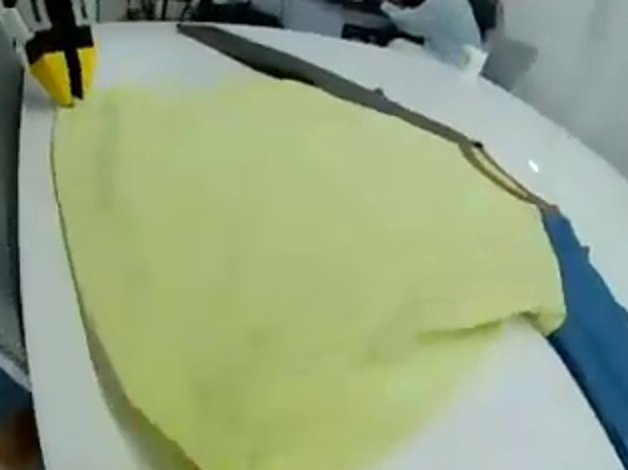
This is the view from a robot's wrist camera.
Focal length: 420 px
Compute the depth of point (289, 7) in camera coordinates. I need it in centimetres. 242.7 centimetres.
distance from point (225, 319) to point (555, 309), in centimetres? It's about 20.7 centimetres.
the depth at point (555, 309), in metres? 0.239 metres or so.
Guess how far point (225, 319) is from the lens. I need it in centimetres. Point (225, 319) sits about 16.5 centimetres away.
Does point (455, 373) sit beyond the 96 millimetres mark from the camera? Yes.
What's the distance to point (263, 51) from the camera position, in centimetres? Close to 56.7 centimetres.
